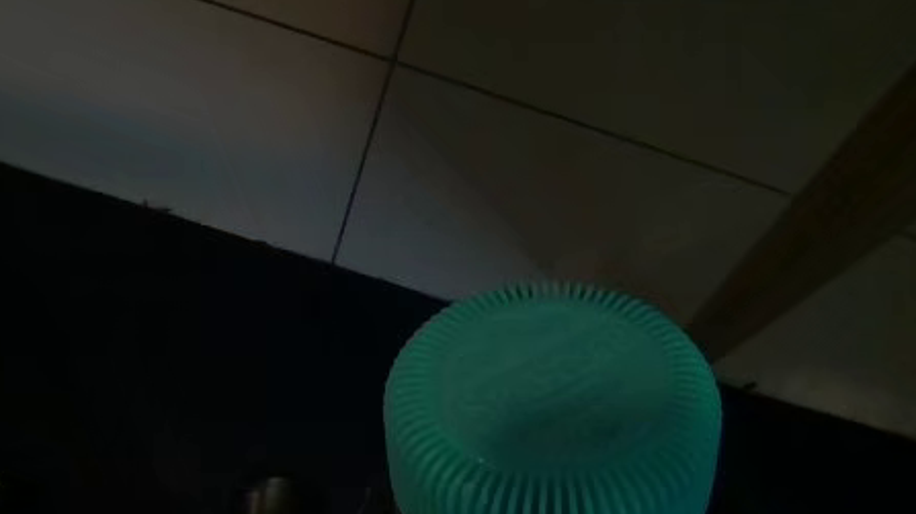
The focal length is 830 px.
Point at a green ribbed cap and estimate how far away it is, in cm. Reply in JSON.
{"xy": [556, 414], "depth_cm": 6.3}
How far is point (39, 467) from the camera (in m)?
0.59
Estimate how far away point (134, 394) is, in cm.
60.5
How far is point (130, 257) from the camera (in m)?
0.61
